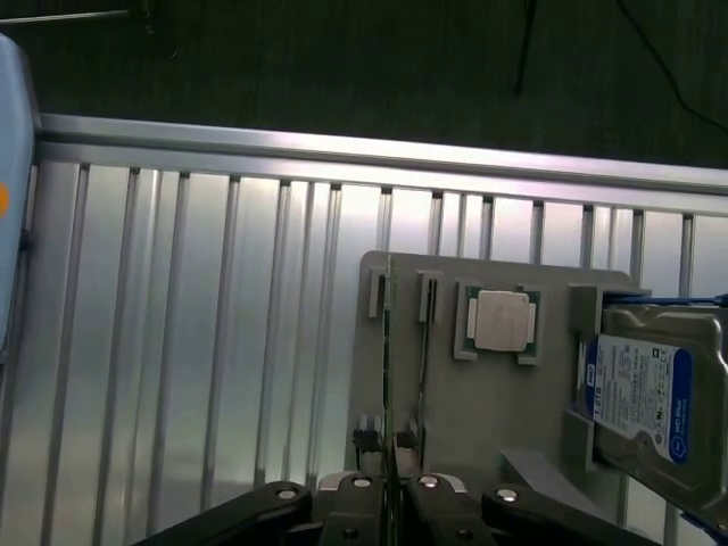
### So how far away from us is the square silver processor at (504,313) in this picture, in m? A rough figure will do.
0.32 metres

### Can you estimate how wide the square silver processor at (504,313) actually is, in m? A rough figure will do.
0.04 metres

